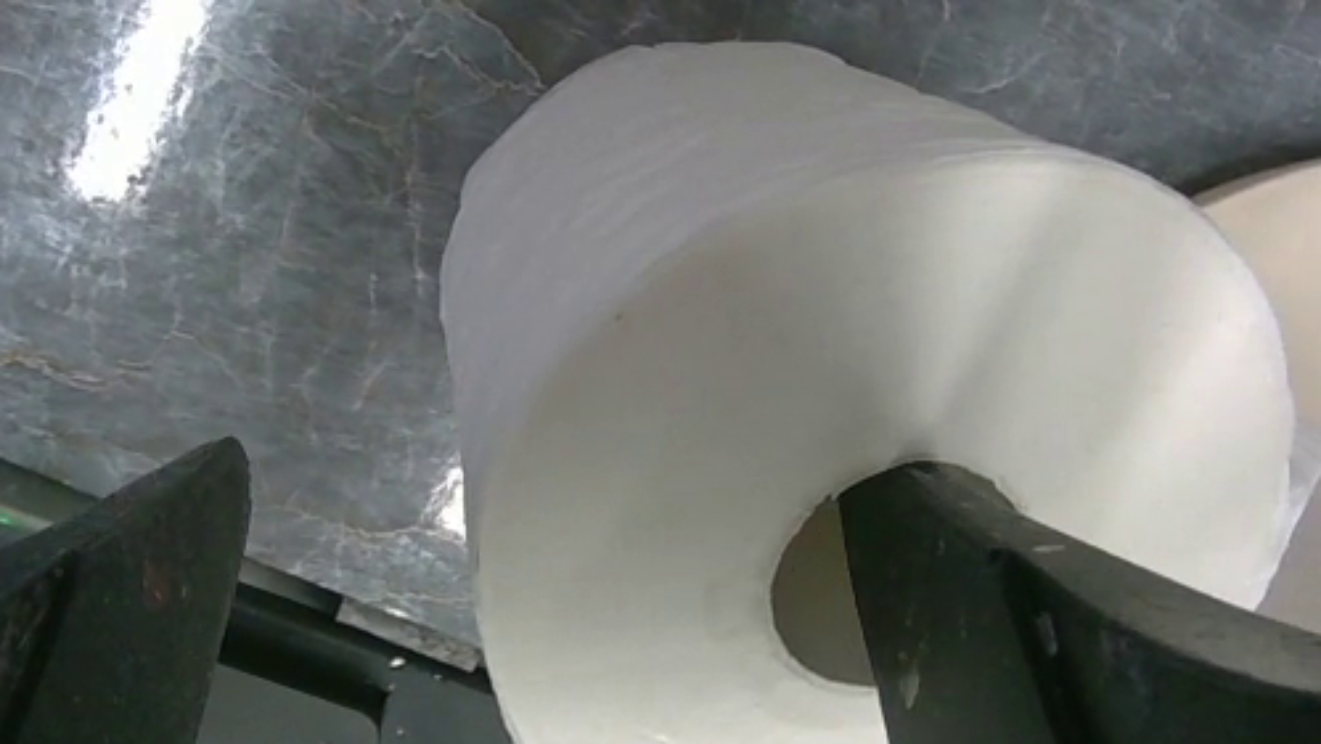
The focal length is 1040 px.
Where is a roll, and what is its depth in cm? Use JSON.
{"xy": [753, 279], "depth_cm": 11.4}
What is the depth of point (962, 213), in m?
0.114
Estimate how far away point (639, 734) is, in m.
0.137
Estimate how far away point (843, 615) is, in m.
0.140
